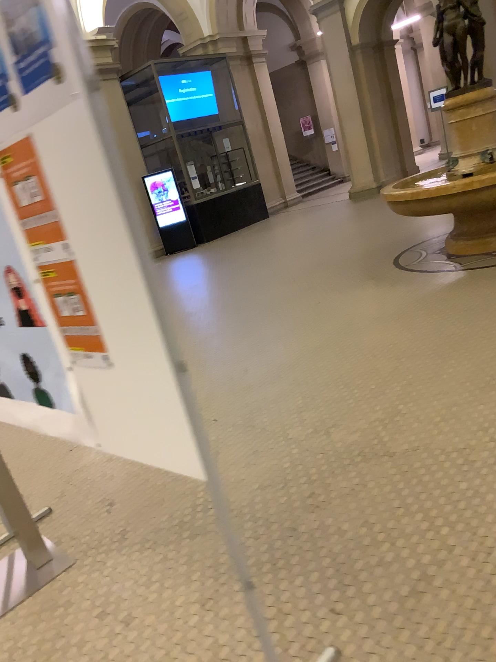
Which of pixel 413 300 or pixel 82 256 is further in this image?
pixel 413 300

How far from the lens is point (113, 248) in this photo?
1.21 meters

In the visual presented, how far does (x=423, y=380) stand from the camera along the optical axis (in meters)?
3.18

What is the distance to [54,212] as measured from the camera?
1344 millimetres

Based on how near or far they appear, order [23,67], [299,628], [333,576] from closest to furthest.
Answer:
1. [23,67]
2. [299,628]
3. [333,576]

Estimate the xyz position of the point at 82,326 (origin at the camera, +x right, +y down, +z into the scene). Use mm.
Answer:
(-434, 5, 1452)

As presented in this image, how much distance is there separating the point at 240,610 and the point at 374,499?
709 mm

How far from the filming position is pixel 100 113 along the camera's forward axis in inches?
43.9

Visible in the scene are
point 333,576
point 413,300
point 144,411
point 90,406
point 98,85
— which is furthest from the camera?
point 413,300

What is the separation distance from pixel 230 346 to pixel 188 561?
258cm

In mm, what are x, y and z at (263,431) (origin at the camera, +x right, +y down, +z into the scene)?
(95, 611, 3105)

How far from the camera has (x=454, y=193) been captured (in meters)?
4.97

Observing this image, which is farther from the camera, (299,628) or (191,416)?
(299,628)

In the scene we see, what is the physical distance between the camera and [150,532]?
8.07ft

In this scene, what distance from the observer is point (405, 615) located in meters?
1.69

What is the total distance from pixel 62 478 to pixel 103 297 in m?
2.25

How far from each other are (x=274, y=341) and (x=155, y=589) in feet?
8.77

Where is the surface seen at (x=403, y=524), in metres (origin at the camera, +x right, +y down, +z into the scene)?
(0.59, 0.76, 2.07)

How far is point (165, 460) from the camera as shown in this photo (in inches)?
54.6

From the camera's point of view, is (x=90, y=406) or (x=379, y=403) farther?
(x=379, y=403)

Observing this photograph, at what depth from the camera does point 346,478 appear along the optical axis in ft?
8.09

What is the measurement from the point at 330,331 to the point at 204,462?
3251mm

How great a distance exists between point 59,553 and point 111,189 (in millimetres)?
1976
